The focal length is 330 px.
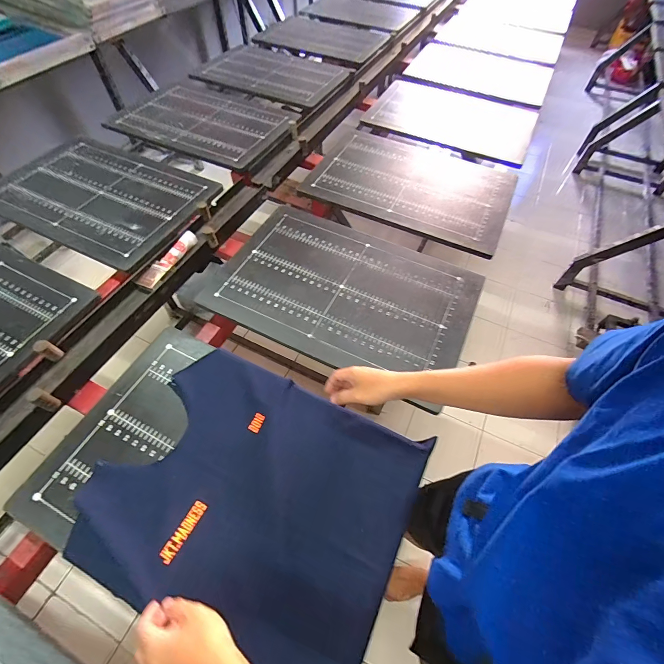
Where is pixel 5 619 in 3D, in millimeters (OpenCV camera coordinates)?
(-467, 411, 478)

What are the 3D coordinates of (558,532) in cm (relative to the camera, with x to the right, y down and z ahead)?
(19.5, 17.3, 28.8)

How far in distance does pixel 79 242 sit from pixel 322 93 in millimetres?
1281

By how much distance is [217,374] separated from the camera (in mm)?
666

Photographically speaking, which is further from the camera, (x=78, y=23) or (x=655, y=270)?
(x=655, y=270)

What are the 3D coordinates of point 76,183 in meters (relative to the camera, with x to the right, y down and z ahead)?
(-0.800, -0.465, 1.044)

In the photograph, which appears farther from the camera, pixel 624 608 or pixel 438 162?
pixel 438 162

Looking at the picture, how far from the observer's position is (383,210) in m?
0.987

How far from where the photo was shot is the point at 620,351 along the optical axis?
1.139 ft

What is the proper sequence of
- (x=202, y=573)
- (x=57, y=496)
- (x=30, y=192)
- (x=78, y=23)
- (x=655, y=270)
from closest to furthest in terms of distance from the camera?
1. (x=202, y=573)
2. (x=57, y=496)
3. (x=30, y=192)
4. (x=78, y=23)
5. (x=655, y=270)

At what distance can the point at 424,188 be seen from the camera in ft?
3.513

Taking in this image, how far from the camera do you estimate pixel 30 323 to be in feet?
2.454

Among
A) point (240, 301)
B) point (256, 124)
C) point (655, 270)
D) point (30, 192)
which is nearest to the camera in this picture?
point (240, 301)

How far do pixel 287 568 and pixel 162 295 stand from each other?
2.041 feet

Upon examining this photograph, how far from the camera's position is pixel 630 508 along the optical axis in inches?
9.38

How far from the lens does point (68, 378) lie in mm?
682

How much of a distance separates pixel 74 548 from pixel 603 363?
0.770 meters

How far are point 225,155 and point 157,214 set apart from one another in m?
0.344

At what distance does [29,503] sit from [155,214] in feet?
2.445

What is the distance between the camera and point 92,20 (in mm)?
1637

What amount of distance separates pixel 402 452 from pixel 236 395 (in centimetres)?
32.9

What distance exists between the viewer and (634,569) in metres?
0.219

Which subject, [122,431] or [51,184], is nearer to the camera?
[122,431]
